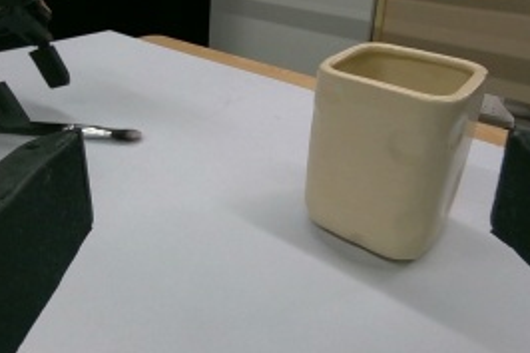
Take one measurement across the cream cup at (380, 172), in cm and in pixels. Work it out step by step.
Actual size ~ 12.8 cm
Edge pixels: (364, 248), (408, 49)
Size in the image = sqrt((408 - 364)**2 + (248 - 49)**2) = 204 px
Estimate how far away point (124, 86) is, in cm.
50.0
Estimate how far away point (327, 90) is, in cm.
23.7
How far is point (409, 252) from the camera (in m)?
0.24
